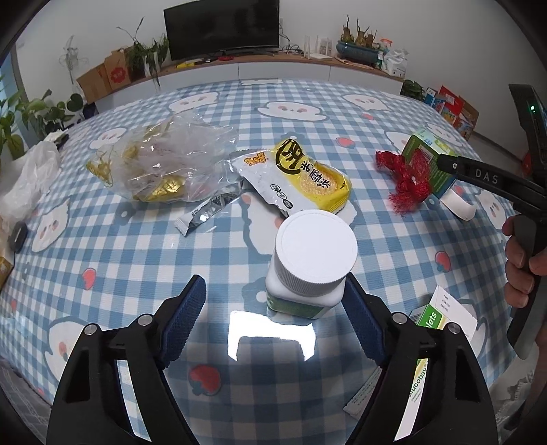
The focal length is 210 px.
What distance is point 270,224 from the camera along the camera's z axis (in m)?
0.176

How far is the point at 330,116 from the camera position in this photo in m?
0.290

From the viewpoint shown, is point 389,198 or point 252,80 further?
point 252,80

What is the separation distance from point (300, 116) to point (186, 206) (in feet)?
0.703

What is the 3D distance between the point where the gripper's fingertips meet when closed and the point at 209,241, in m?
0.065

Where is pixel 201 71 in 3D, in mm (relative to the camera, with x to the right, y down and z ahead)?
(-431, -945, 996)

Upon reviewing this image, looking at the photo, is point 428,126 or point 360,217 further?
point 428,126

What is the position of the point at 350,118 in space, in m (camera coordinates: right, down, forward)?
(0.128, -0.172, 0.292)

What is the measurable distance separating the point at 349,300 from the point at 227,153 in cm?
16.2

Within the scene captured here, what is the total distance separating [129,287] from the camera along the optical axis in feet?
0.460

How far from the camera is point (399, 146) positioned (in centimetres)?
25.5

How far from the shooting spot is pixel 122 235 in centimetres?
16.8

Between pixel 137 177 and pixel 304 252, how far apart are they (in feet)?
0.484

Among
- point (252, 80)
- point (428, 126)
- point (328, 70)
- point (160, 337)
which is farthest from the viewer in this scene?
point (328, 70)

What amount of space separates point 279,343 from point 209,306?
55mm

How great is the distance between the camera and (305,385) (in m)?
0.106

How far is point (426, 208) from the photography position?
0.189m

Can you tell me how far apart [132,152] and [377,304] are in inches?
7.67

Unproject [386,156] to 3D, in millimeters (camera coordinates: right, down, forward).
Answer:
(130, -77, 204)

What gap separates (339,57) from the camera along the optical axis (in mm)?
1073

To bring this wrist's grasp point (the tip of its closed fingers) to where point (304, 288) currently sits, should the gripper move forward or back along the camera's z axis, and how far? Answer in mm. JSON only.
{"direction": "back", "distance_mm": 43}

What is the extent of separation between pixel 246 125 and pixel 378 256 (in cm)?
23.2

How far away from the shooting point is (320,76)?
1.075 meters

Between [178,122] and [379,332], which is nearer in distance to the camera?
[379,332]

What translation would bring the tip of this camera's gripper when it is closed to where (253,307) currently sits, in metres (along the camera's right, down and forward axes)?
(-0.012, 0.022, 0.007)

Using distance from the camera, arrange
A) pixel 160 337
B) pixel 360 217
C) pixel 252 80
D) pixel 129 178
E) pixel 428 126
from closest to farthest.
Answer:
1. pixel 160 337
2. pixel 129 178
3. pixel 360 217
4. pixel 428 126
5. pixel 252 80

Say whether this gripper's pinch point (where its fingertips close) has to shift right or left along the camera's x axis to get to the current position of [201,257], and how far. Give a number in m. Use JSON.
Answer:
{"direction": "left", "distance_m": 0.055}
